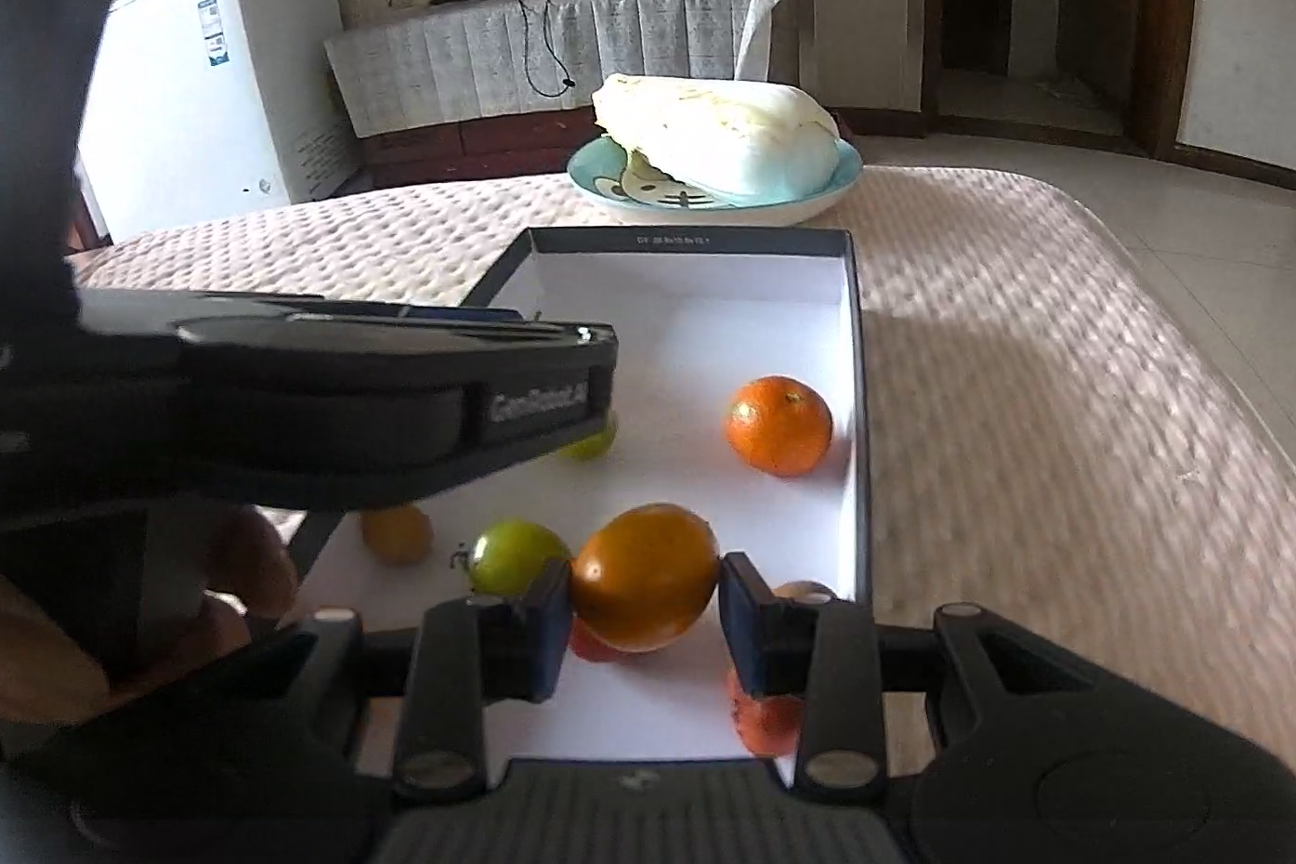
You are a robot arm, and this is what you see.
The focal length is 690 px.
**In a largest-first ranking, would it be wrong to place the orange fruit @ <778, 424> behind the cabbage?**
no

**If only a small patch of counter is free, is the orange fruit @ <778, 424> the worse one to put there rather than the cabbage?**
no

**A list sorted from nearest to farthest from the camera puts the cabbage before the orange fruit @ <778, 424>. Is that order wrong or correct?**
wrong

